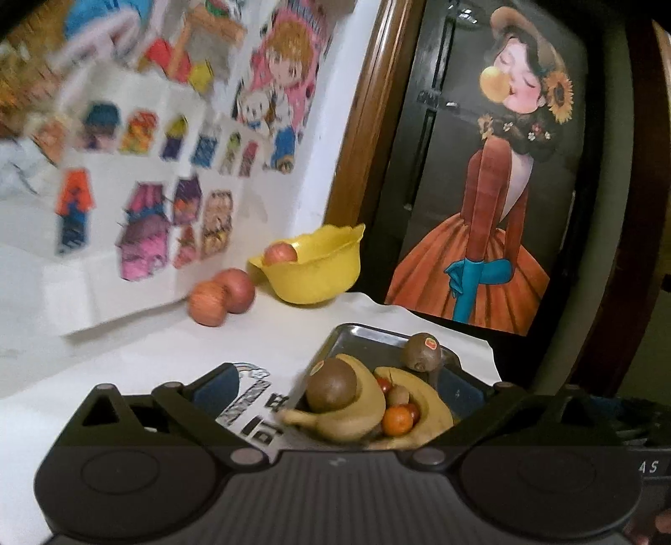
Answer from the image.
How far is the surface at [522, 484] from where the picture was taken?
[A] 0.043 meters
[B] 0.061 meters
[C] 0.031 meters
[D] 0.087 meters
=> [A] 0.043 meters
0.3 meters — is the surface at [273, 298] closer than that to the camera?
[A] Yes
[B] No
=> [B] No
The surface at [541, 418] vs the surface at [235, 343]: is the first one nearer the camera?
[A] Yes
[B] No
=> [A] Yes
